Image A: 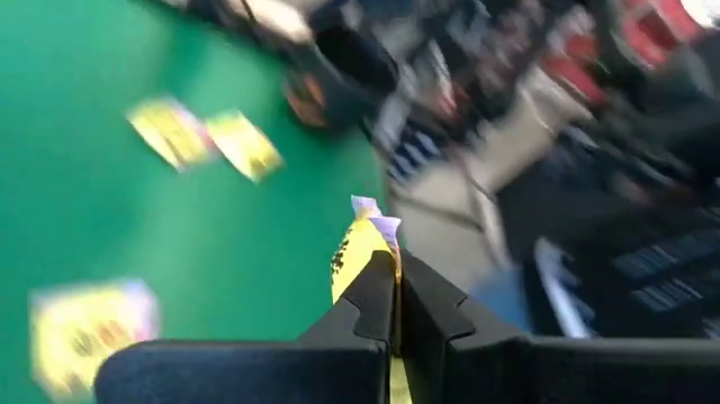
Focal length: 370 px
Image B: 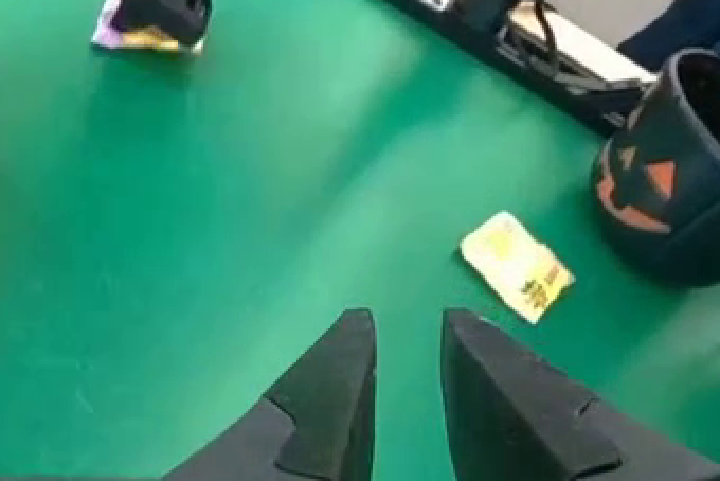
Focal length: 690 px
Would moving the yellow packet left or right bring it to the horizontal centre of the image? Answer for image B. left
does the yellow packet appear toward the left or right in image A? left
